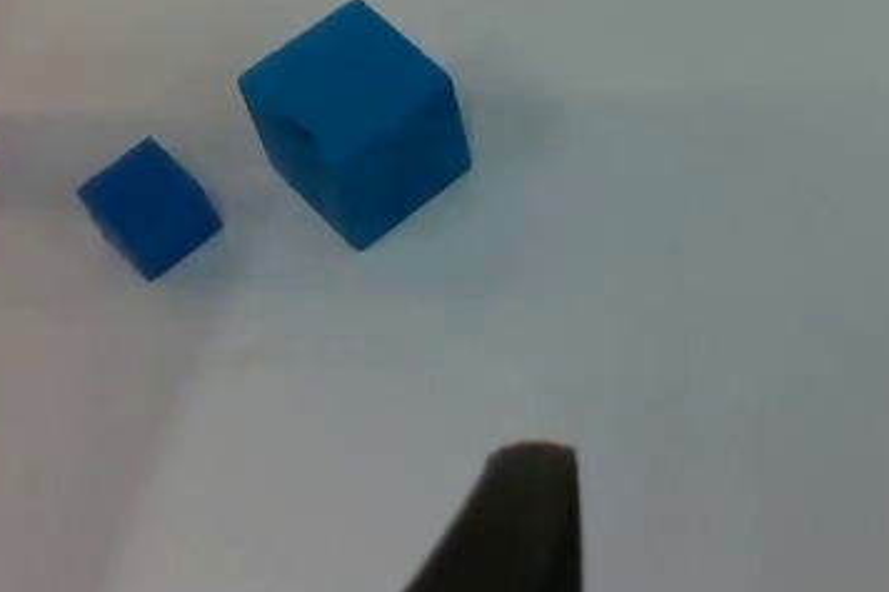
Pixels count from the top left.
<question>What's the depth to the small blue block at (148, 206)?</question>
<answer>47.6 cm</answer>
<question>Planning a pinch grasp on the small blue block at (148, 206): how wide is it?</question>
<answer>3.1 cm</answer>
